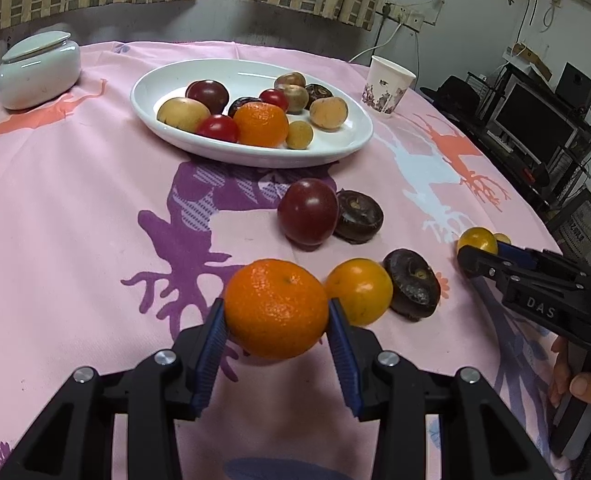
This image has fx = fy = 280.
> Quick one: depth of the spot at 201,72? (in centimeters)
30
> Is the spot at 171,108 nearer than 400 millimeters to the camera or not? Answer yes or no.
Yes.
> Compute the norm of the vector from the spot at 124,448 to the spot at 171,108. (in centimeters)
22
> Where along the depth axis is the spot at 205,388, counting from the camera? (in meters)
0.07
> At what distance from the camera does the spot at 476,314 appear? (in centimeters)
19
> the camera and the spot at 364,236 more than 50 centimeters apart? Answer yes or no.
No.
